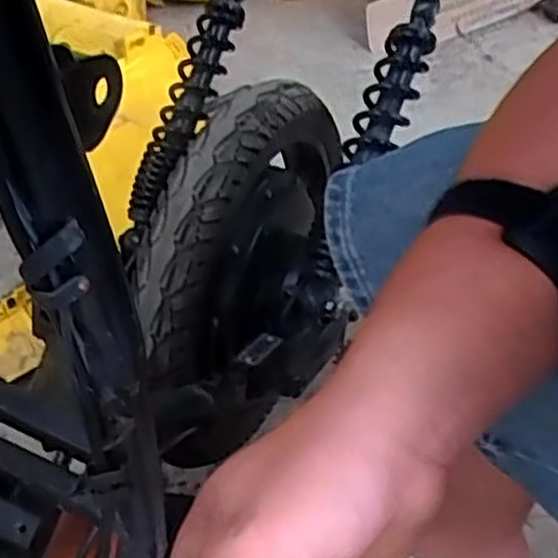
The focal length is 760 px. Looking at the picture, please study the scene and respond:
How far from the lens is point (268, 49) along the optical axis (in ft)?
4.438

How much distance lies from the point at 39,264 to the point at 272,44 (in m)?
1.141

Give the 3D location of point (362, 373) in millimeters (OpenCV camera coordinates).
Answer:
(30, 34, 273)

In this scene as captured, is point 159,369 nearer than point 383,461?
No

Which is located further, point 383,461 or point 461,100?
point 461,100

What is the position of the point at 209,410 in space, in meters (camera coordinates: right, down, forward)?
(-0.053, 0.100, 0.572)

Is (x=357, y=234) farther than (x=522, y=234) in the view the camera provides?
Yes

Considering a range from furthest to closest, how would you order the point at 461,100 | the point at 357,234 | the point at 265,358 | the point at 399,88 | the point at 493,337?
the point at 461,100 > the point at 399,88 > the point at 265,358 > the point at 357,234 > the point at 493,337

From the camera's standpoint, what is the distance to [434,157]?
0.427 meters

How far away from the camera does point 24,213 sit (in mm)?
283

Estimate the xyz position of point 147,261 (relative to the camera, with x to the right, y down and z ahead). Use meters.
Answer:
(-0.104, -0.013, 0.595)

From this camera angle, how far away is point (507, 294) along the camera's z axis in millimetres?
291

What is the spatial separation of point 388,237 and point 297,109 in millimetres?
302

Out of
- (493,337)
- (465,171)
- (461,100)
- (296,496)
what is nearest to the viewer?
(296,496)

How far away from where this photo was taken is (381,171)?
17.31 inches

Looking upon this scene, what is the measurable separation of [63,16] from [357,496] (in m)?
1.132

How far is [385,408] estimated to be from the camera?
0.863 feet

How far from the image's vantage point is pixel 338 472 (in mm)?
250

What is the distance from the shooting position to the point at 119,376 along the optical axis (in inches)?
13.83

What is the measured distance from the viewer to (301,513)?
24.3 cm

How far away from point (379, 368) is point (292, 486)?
0.176ft

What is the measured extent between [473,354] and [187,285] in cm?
34.4

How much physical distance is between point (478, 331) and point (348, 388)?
2.12 inches
